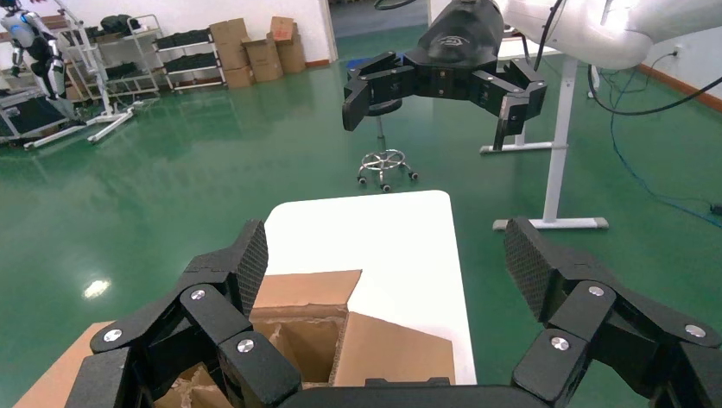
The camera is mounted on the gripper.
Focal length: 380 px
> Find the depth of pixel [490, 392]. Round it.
Around 7 cm.
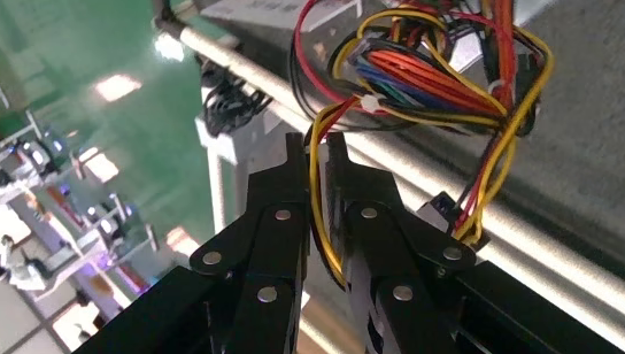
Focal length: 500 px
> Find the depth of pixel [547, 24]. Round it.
Around 51 cm.
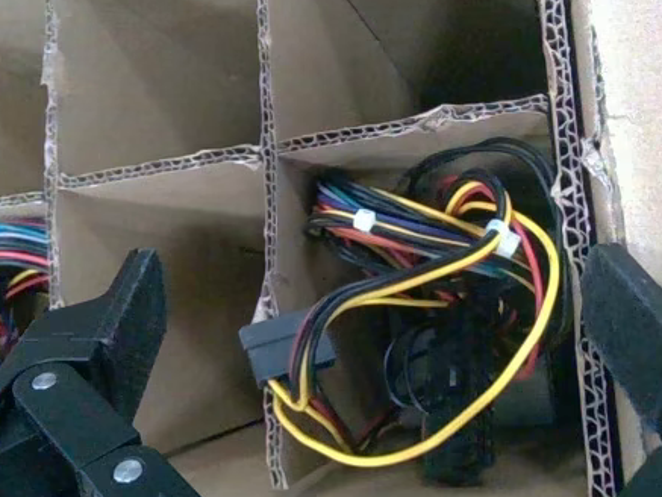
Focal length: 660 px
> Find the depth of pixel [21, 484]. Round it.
Around 10 cm.
